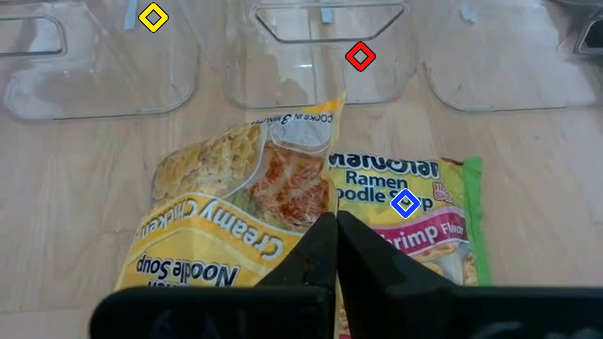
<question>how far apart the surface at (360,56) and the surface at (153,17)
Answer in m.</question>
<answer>approximately 0.191 metres</answer>
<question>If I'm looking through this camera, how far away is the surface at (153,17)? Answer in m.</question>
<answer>approximately 0.274 metres</answer>
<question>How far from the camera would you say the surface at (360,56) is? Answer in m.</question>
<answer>approximately 0.257 metres</answer>
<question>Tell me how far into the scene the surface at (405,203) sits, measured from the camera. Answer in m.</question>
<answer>approximately 0.169 metres</answer>
